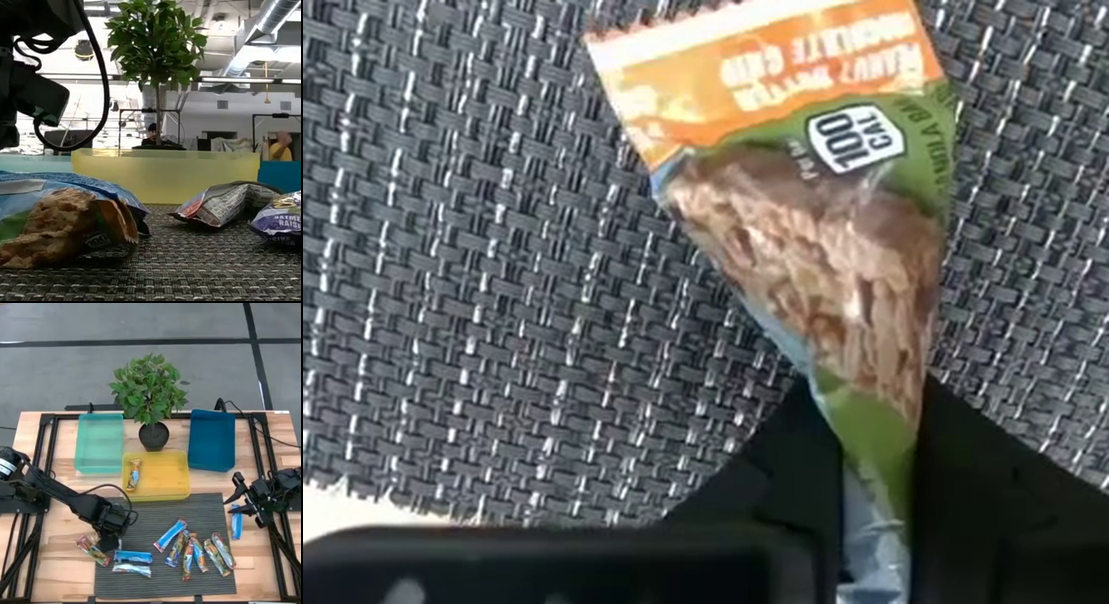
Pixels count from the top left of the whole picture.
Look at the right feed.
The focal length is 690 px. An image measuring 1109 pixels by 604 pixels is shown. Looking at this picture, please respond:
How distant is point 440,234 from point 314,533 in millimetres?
58

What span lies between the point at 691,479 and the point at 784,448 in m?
0.047

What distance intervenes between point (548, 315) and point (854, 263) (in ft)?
0.162

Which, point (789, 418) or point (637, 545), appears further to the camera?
point (789, 418)

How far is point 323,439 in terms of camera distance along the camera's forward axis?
11.9 centimetres

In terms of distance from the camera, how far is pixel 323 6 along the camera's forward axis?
3.78 inches

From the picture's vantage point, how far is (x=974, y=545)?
62mm

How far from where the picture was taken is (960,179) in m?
0.099

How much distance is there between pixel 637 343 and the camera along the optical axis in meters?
0.111

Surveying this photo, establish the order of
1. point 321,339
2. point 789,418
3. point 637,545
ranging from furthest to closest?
point 321,339 → point 789,418 → point 637,545

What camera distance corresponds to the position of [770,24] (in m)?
0.089

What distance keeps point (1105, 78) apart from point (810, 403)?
64 millimetres

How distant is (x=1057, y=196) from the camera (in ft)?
0.325

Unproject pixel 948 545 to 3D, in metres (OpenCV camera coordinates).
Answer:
(0.025, 0.025, 0.069)

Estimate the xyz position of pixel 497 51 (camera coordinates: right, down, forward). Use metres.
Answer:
(-0.028, -0.034, 0.097)

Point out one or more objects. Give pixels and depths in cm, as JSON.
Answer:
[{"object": "green-orange bar", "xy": [825, 239], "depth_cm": 8.6}]

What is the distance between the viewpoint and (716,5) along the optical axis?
0.092 m

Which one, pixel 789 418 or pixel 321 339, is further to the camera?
pixel 321 339
